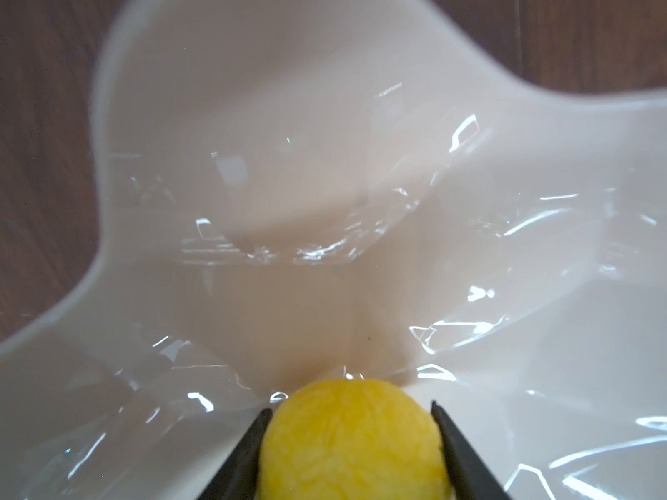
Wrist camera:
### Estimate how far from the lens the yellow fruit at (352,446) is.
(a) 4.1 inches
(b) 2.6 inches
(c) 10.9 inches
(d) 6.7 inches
b

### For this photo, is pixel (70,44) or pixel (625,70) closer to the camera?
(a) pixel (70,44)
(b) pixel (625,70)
b

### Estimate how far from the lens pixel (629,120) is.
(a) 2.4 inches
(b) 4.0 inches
a

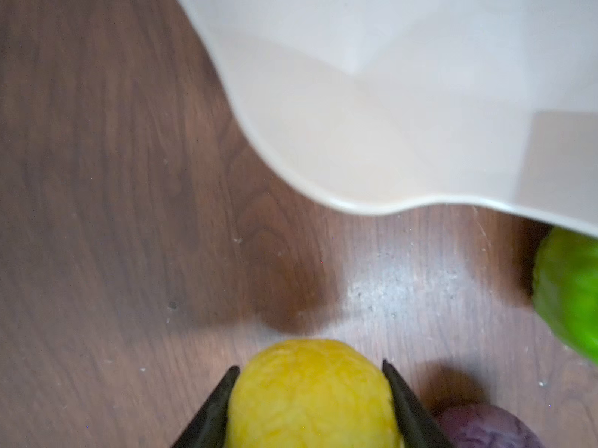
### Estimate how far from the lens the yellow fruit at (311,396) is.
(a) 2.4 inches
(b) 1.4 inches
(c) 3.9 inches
a

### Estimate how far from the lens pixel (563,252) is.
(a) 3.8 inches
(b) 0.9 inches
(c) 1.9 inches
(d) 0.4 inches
a

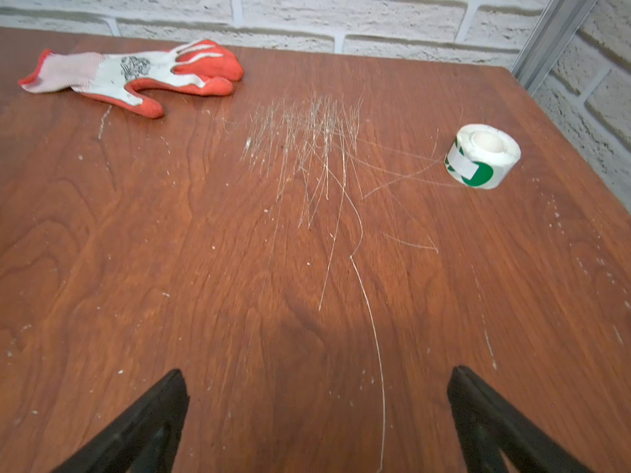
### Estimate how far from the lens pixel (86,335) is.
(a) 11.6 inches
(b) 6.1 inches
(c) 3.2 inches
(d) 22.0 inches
b

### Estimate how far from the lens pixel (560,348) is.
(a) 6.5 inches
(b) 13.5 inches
a

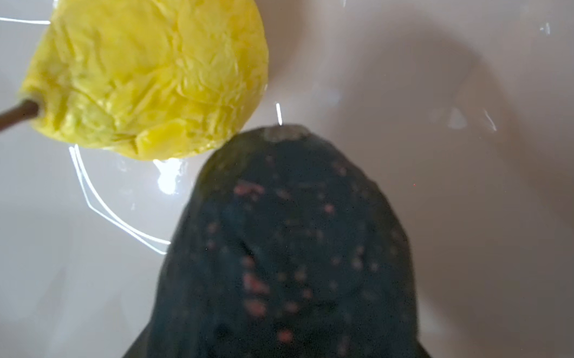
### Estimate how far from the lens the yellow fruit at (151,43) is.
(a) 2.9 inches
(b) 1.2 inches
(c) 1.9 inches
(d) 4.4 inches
a

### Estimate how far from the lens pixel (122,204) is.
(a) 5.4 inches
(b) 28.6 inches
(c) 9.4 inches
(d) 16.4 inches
a

